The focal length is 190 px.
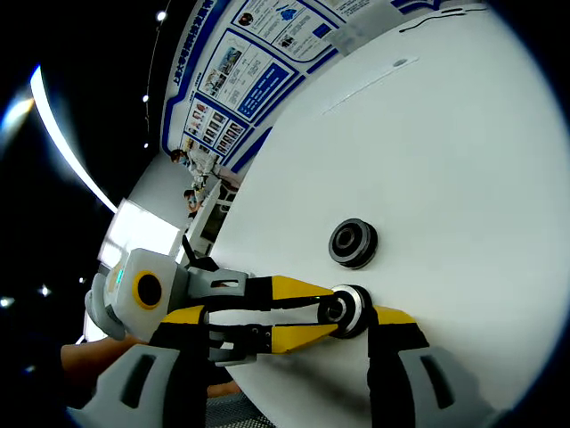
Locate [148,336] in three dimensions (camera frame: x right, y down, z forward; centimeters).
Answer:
(-10.5, 8.6, 9.2)

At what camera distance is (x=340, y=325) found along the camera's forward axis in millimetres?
115

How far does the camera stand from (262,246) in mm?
324

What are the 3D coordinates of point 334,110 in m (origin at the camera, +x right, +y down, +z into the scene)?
(0.106, -0.258, 0.375)

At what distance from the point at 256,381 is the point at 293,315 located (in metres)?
0.102

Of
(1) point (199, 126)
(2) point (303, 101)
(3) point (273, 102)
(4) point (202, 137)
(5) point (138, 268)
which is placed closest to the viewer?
(5) point (138, 268)

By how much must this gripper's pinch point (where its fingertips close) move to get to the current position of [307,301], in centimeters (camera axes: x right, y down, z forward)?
(1.0, 0.0, 0.9)

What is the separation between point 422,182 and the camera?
13.3 centimetres

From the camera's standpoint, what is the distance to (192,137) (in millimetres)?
2997

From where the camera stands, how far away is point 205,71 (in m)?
1.732

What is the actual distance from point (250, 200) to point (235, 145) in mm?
2897

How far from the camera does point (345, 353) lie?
4.56 inches

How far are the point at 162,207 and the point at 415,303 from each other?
437.5cm

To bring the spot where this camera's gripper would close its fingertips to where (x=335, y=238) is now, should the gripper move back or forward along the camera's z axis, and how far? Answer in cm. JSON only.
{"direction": "forward", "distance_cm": 4.0}

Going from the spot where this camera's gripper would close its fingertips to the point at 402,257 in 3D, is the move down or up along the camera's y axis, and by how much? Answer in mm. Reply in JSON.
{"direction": "up", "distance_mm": 35}

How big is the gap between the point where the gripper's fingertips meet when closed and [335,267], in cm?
6.5

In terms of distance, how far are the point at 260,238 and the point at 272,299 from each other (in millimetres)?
221

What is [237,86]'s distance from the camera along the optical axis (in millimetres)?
1944

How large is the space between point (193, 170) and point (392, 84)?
2332mm

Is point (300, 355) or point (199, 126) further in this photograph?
point (199, 126)

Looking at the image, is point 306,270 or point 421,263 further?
point 306,270

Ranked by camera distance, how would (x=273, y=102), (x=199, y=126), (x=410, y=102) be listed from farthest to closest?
(x=199, y=126)
(x=273, y=102)
(x=410, y=102)

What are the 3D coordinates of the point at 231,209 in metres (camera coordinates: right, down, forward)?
(-0.213, -0.045, 0.678)

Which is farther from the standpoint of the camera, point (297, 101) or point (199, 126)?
point (199, 126)

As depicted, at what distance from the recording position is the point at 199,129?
2776 mm

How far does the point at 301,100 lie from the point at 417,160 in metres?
0.765

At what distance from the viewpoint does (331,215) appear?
0.216 m
